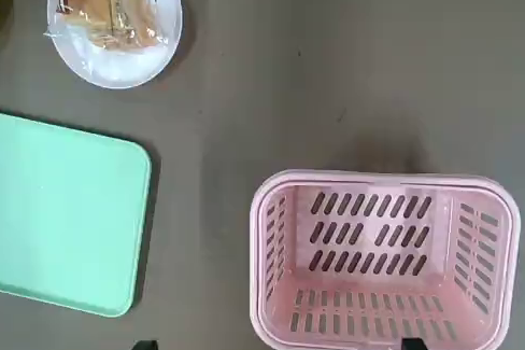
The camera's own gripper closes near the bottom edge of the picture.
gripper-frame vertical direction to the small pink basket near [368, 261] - down
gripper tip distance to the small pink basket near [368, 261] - 445 millimetres
